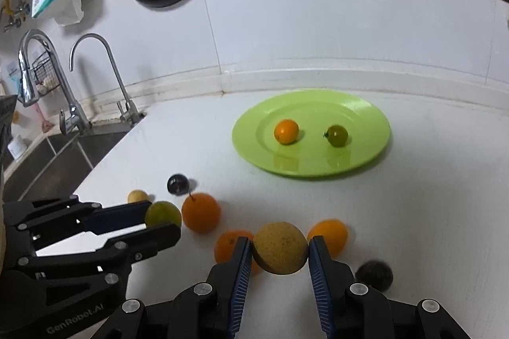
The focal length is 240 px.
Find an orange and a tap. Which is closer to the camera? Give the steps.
Orange: at (334, 231), depth ≈ 18.8 cm
Tap: at (132, 116), depth ≈ 49.5 cm
Comparison: 18.8 < 49.5
Closer to the camera: orange
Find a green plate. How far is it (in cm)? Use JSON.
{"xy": [319, 109], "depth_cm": 38.1}
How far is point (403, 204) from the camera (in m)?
0.230
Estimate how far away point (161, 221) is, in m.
0.153
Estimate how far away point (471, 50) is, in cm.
32.1
